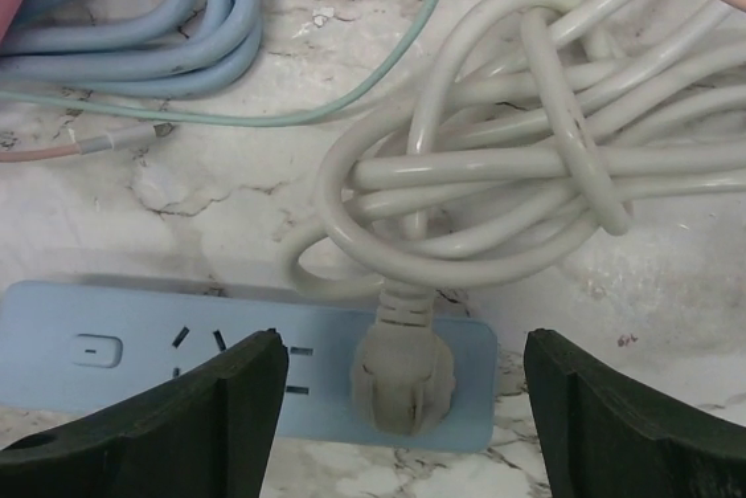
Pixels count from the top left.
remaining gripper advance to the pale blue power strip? Approximately 0.013 m
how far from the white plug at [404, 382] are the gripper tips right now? Approximately 0.011 m
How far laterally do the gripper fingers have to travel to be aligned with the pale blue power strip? Left: 0.110 m
